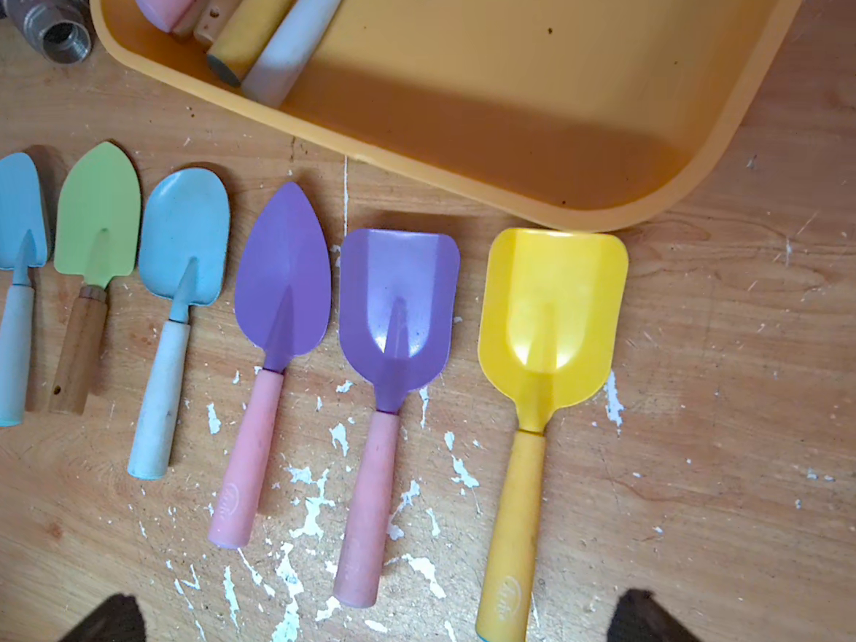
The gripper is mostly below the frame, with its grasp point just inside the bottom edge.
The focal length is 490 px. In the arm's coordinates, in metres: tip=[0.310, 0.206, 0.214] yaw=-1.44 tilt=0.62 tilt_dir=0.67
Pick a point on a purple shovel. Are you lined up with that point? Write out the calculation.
Purple shovel: pixel (399, 267)
Going straight down, the gripper lands at: (499, 457)
Offset right in the picture: about -0.055 m
Offset up in the picture: about 0.102 m
Picture right, in the arm's axes = (cos(yaw), sin(yaw)) = (cos(-1.44), sin(-1.44)) = (0.130, -0.991)
Picture up, in the arm's axes = (-sin(yaw), cos(yaw)) = (0.991, 0.130)
Move = offset right * picture right + offset up * picture up = -0.055 * (0.130, -0.991) + 0.102 * (0.991, 0.130) = (0.094, 0.068) m
Target = tip + move = (0.310, 0.206) + (0.094, 0.068) = (0.404, 0.274) m
Distance to move = sqrt(0.094^2 + 0.068^2) = 0.116 m
Lined up (within 0.02 m)? 0.116 >= 0.02, so no
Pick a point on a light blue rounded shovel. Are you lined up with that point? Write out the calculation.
Light blue rounded shovel: pixel (185, 210)
Going straight down, the gripper lands at: (499, 457)
Offset right in the picture: about -0.215 m
Offset up in the picture: about 0.149 m
Picture right, in the arm's axes = (cos(yaw), sin(yaw)) = (cos(-1.44), sin(-1.44)) = (0.130, -0.991)
Picture up, in the arm's axes = (-sin(yaw), cos(yaw)) = (0.991, 0.130)
Move = offset right * picture right + offset up * picture up = -0.215 * (0.130, -0.991) + 0.149 * (0.991, 0.130) = (0.120, 0.232) m
Target = tip + move = (0.310, 0.206) + (0.120, 0.232) = (0.430, 0.438) m
Distance to move = sqrt(0.120^2 + 0.232^2) = 0.261 m
Lined up (within 0.02 m)? 0.261 >= 0.02, so no
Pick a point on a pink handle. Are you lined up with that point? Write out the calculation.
Pink handle: pixel (234, 517)
Going straight down, the gripper lands at: (499, 457)
Offset right in the picture: about -0.152 m
Offset up in the picture: about -0.037 m
Picture right, in the arm's axes = (cos(yaw), sin(yaw)) = (cos(-1.44), sin(-1.44)) = (0.130, -0.991)
Picture up, in the arm's axes = (-sin(yaw), cos(yaw)) = (0.991, 0.130)
Move = offset right * picture right + offset up * picture up = -0.152 * (0.130, -0.991) + (-0.037) * (0.991, 0.130) = (-0.056, 0.146) m
Target = tip + move = (0.310, 0.206) + (-0.056, 0.146) = (0.254, 0.352) m
Distance to move = sqrt((-0.056)^2 + 0.146^2) = 0.156 m
Lined up (within 0.02 m)? 0.156 >= 0.02, so no
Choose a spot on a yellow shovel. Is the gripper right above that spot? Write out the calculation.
Yellow shovel: pixel (555, 283)
Going straight down, the gripper lands at: (499, 457)
Offset right in the picture: about 0.031 m
Offset up in the picture: about 0.089 m
Picture right, in the arm's axes = (cos(yaw), sin(yaw)) = (cos(-1.44), sin(-1.44)) = (0.130, -0.991)
Picture up, in the arm's axes = (-sin(yaw), cos(yaw)) = (0.991, 0.130)
Move = offset right * picture right + offset up * picture up = 0.031 * (0.130, -0.991) + 0.089 * (0.991, 0.130) = (0.092, -0.019) m
Target = tip + move = (0.310, 0.206) + (0.092, -0.019) = (0.402, 0.187) m
Distance to move = sqrt(0.092^2 + (-0.019)^2) = 0.094 m
Lined up (within 0.02 m)? 0.094 >= 0.02, so no
